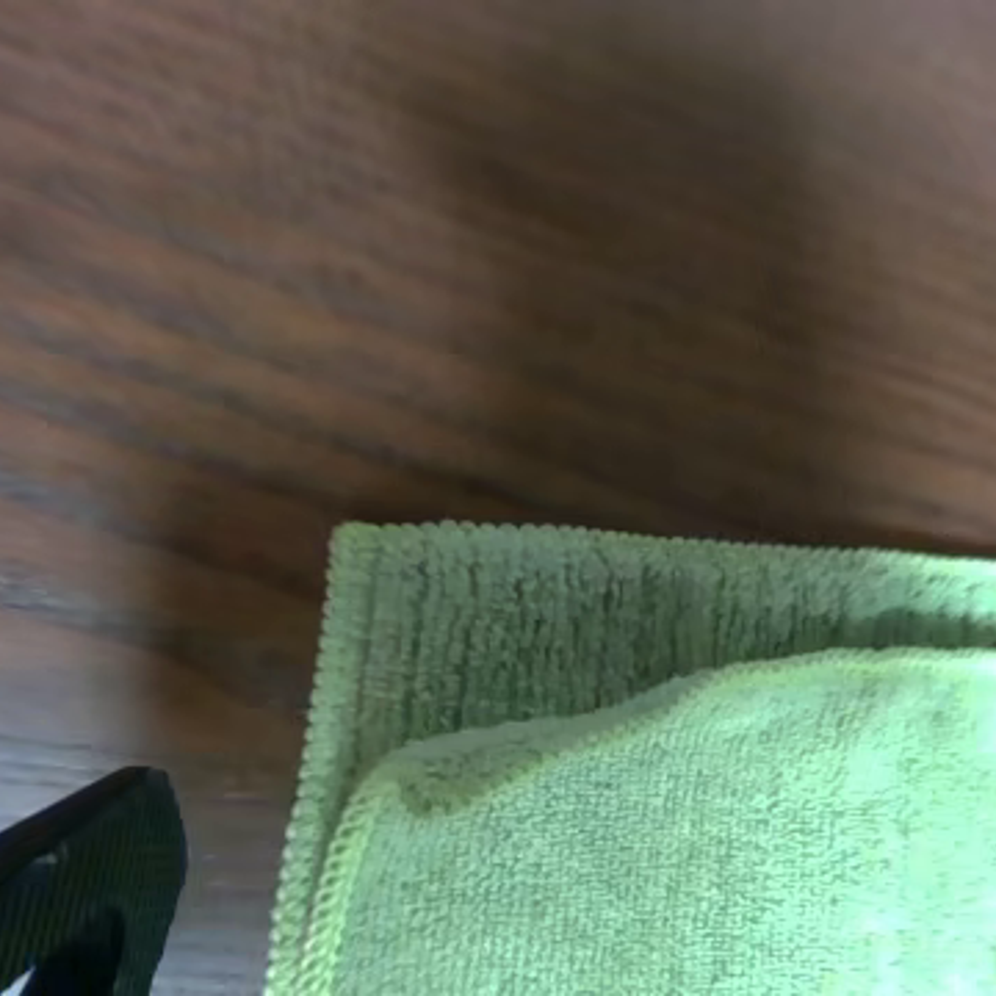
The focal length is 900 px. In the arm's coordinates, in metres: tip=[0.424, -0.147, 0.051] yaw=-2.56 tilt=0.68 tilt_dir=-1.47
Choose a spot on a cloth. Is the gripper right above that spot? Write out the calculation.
Cloth: at (593, 825)
Spot straight below the gripper: (464, 750)
Offset right in the image ~ 0.023 m
Offset up in the image ~ -0.014 m
Image right, in the arm's axes = (cos(yaw), sin(yaw)) = (cos(-2.56), sin(-2.56)) = (-0.836, -0.549)
Image up, in the arm's axes = (-sin(yaw), cos(yaw)) = (0.549, -0.836)
Move = offset right * image right + offset up * image up = 0.023 * (-0.836, -0.549) + (-0.014) * (0.549, -0.836) = (-0.027, -0.001) m
New position = tip + move = (0.424, -0.147) + (-0.027, -0.001) = (0.397, -0.148) m
Distance to move = sqrt((-0.027)**2 + (-0.001)**2) = 0.027 m
Lined up (within 0.02 m)? 0.027 >= 0.02, so no
